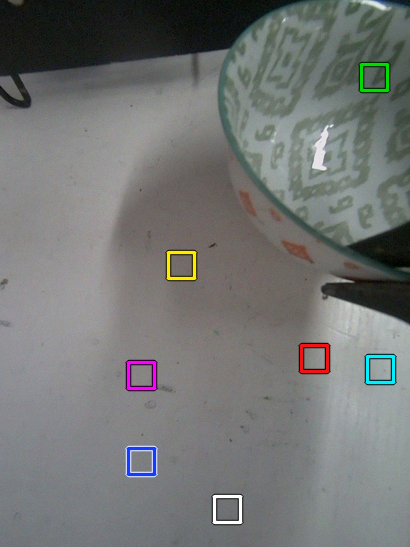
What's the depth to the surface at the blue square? About 12 cm.
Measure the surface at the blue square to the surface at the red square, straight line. About 10 cm.
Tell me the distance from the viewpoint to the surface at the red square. About 13 cm.
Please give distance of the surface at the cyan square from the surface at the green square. About 14 cm.
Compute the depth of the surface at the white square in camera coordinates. About 11 cm.
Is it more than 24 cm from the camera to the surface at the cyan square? No.
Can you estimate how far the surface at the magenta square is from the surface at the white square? About 8 cm.
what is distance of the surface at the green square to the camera About 11 cm.
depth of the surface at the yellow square About 14 cm.
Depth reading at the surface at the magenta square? About 13 cm.
